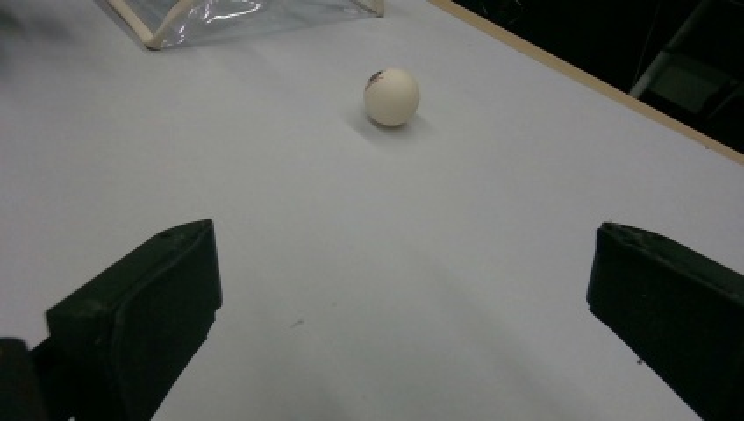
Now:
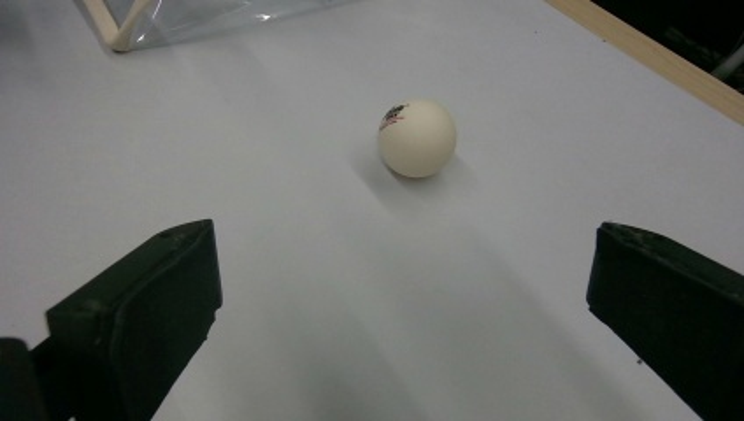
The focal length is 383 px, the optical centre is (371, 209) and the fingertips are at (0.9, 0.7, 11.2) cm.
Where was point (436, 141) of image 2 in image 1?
[406, 94]
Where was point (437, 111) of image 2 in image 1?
[406, 75]
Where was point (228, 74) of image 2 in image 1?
[244, 66]
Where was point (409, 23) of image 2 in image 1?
[375, 37]
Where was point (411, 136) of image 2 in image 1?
[388, 91]
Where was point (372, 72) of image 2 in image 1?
[352, 65]
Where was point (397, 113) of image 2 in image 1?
[378, 75]
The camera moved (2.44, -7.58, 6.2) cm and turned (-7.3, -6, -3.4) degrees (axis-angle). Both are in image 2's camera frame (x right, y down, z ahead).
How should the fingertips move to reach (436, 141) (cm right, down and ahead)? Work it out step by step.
Same point in image 1: (406, 94)
Lens distortion: small
With the camera's turn undone = (406, 94) rotated by (7.3, 6, 3.4) degrees = (459, 40)
Disparity in y = 40 - 141 = -101 px
Pixels from centre = 40 - 209 = -169 px
Depth = (focal length × move down - pixels from centre × move ahead) / disparity = (383 × (-7.58) - (-169) × 6.2) / (-101) = (-2903.14 - (-1047.8)) / (-101) = -1855.34 / (-101) = 18.4 cm
Right of the camera = (x - centre x) × depth / focal length = (436 - 371) × 18.4 / 383 = 3.1 cm
Down from the camera = (y - centre y) × depth / focal length = (141 - 209) × 18.4 / 383 = -3.3 cm
Offset = (right, down, depth) - fingertips = (3.1, -3.3, 18.4) - (0.9, 0.7, 11.2) = (2.2, -4.0, 7.2) cm
If I closed now, would that point be between the fingertips? no
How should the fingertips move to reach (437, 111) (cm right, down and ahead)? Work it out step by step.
Same point in image 1: (406, 75)
Lens distortion: small
With the camera's turn undone = (406, 75) rotated by (7.3, 6, 3.4) degrees = (460, 18)
Disparity in y = 18 - 111 = -93 px
Pixels from centre = 18 - 209 = -191 px
Depth = (focal length × move down - pixels from centre × move ahead) / disparity = (383 × (-7.58) - (-191) × 6.2) / (-93) = (-2903.14 - (-1184.2)) / (-93) = -1718.94 / (-93) = 18.5 cm
Right of the camera = (x - centre x) × depth / focal length = (437 - 371) × 18.5 / 383 = 3.2 cm
Down from the camera = (y - centre y) × depth / focal length = (111 - 209) × 18.5 / 383 = -4.7 cm
Offset = (right, down, depth) - fingertips = (3.2, -4.7, 18.5) - (0.9, 0.7, 11.2) = (2.3, -5.4, 7.3) cm
If I closed now, would that point be between the fingertips? no
